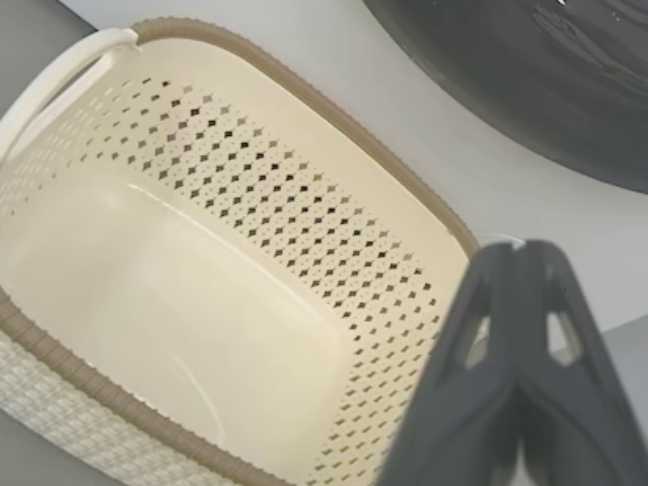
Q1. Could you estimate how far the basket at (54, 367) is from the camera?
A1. 14.3 in.

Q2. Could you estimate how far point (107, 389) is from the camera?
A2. 14.5 in.

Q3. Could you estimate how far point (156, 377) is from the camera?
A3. 20.8 in.

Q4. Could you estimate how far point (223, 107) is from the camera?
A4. 20.2 in.

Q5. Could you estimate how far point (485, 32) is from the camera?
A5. 15.6 in.

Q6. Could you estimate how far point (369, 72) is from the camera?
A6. 19.7 in.

